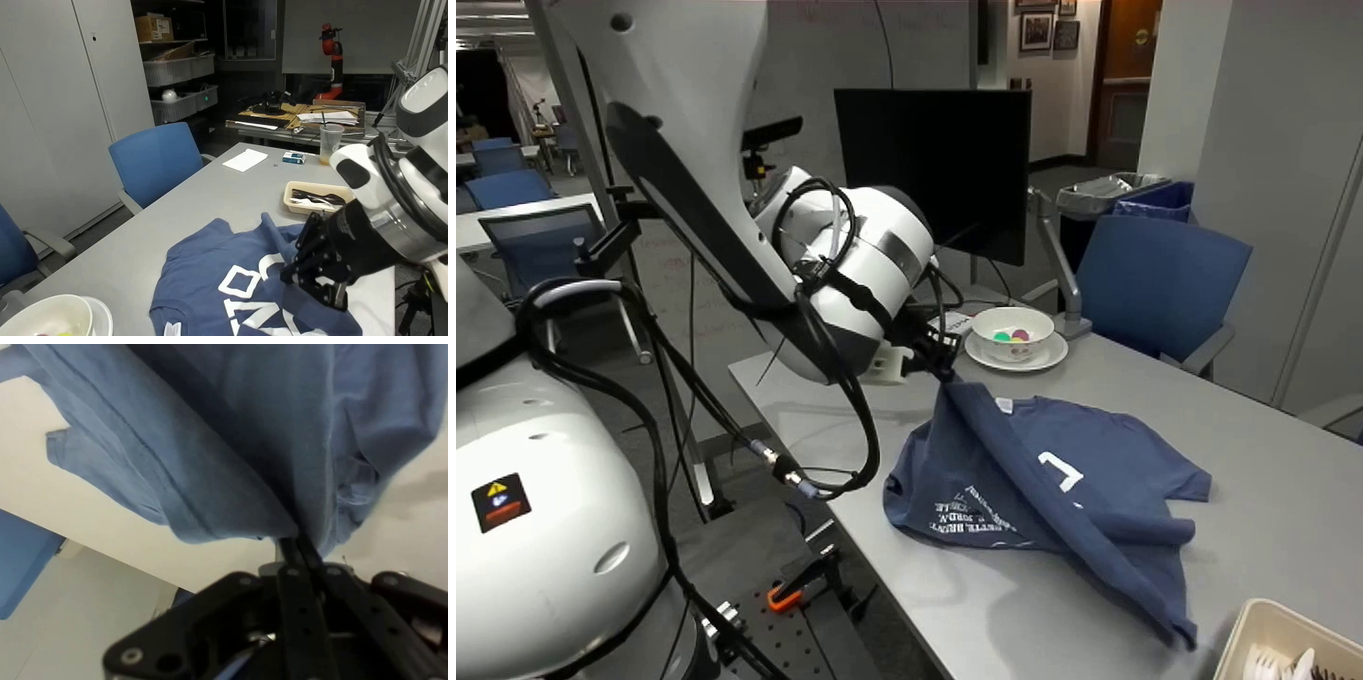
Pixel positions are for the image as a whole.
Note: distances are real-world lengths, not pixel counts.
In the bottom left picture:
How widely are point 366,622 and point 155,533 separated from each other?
0.548 metres

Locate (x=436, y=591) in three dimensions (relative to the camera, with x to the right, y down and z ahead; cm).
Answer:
(7.2, 2.7, 11.4)

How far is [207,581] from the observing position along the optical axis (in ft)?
2.333

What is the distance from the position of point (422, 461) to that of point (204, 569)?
0.434 m

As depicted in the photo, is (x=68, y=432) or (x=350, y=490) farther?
(x=68, y=432)

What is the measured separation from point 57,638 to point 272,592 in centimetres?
158.2

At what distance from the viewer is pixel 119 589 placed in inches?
66.55

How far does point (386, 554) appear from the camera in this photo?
47.4cm

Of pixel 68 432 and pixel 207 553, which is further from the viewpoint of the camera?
pixel 207 553

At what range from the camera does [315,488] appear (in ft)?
0.566

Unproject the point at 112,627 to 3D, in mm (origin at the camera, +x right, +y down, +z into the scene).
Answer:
(-511, 534, 1583)

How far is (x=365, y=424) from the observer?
0.310 meters

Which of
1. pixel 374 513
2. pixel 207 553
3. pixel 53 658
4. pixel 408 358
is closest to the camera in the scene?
pixel 408 358

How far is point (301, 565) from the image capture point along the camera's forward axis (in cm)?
13.3

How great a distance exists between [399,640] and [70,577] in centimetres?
170.9

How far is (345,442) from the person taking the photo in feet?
1.098

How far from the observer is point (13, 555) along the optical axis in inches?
35.77
